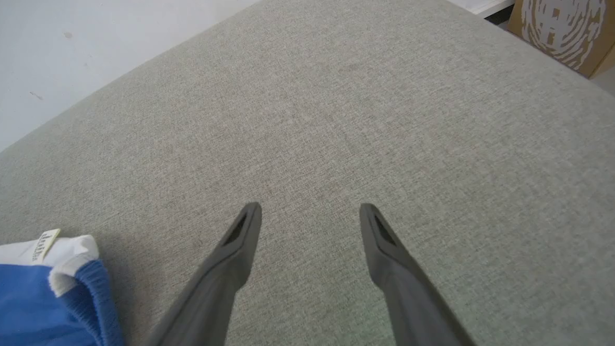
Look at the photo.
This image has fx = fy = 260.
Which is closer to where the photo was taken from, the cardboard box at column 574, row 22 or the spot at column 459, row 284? the spot at column 459, row 284
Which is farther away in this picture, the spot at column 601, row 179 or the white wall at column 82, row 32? the white wall at column 82, row 32
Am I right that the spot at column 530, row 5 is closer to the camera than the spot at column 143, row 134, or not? no
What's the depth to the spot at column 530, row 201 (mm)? around 133 mm
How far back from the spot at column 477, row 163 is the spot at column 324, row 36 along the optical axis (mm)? around 100 mm
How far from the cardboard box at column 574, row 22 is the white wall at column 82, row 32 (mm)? around 924 mm
